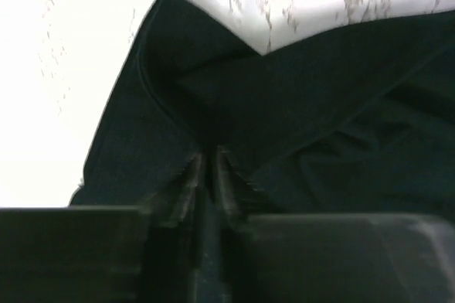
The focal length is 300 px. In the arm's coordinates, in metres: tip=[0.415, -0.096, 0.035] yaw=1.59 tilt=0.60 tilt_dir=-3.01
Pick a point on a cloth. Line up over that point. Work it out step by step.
Cloth: at (337, 121)
Going straight down, the gripper lands at: (211, 145)
Error right in the image ≈ 0.062 m
Error up in the image ≈ 0.016 m
Image right, in the arm's axes = (cos(yaw), sin(yaw)) = (cos(1.59), sin(1.59)) = (-0.019, 1.000)
Image up, in the arm's axes = (-sin(yaw), cos(yaw)) = (-1.000, -0.019)
Move = error right * image right + error up * image up = 0.062 * (-0.019, 1.000) + 0.016 * (-1.000, -0.019) = (-0.017, 0.062) m
New position = tip + move = (0.415, -0.096) + (-0.017, 0.062) = (0.398, -0.034) m
Length of the move = sqrt((-0.017)^2 + 0.062^2) = 0.064 m
Lined up before moving (within 0.02 m)? 0.064 >= 0.02, so no
